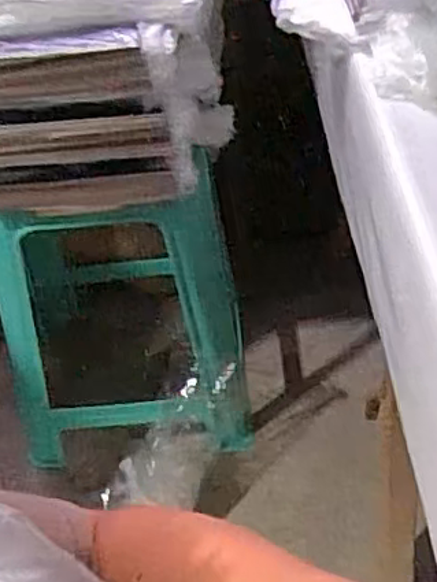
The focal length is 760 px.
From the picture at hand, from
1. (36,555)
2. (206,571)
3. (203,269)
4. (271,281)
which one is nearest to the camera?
(36,555)

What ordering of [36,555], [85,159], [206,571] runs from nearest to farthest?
[36,555]
[206,571]
[85,159]

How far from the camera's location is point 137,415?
1286 millimetres

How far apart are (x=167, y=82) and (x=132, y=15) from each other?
8.0 centimetres

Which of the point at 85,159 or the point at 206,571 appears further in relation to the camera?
the point at 85,159

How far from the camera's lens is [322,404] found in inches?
55.91

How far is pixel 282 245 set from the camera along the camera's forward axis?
1.330 metres

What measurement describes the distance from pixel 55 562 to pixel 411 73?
0.578 metres

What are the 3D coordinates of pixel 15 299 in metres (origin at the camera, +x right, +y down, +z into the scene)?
(-0.317, 0.013, 1.186)

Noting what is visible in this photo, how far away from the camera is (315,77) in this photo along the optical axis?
2.745 feet

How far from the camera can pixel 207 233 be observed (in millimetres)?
1061

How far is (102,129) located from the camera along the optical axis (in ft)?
2.963

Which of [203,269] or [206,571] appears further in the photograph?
[203,269]

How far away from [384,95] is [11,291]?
69.0cm

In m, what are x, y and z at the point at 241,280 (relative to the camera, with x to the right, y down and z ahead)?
(0.043, -0.020, 1.416)

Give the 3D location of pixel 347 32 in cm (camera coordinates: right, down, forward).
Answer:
(12.6, -25.3, 76.0)

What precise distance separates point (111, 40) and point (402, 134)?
34.0 cm

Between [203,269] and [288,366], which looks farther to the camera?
[288,366]

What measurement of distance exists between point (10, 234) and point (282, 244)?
500 millimetres

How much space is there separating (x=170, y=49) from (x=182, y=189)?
0.182m

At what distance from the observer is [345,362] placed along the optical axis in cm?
148.4

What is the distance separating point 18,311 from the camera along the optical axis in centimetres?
119.3

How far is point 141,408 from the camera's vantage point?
1.278 metres
